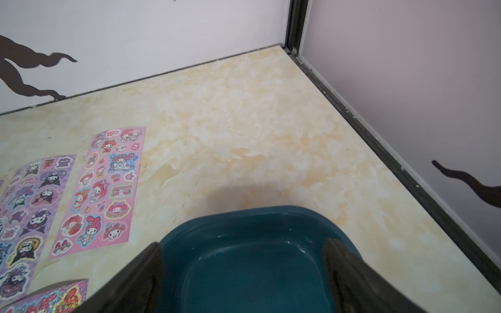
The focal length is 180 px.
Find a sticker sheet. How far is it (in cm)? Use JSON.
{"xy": [94, 226], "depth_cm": 21.2}
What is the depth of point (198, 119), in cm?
30.2
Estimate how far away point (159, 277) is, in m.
0.094
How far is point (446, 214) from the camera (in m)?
0.222
